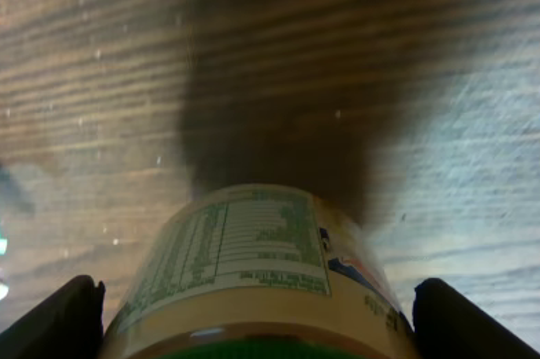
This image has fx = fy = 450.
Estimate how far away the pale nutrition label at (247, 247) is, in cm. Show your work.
True size ≈ 3.5 cm
Opposite edges: (147, 265), (317, 236)
Apparent size = √((317 − 147)² + (265 − 236)²) = 172 px
Depth = focal length × true size / apparent size = 450 × 3.5 / 172 = 9.2 cm
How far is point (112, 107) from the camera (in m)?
0.132
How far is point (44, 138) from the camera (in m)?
0.148
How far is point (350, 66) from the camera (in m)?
0.105
